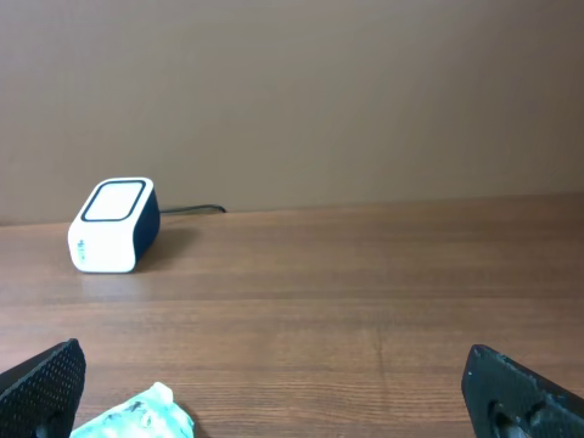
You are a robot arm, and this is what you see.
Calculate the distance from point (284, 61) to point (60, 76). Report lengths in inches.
About 12.9 inches.

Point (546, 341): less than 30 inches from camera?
Yes.

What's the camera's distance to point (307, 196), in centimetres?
About 63.6 centimetres.

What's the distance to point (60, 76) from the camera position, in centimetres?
About 55.6 centimetres.

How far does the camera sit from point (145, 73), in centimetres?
About 55.2 centimetres.

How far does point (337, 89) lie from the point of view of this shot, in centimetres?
About 56.0 centimetres.

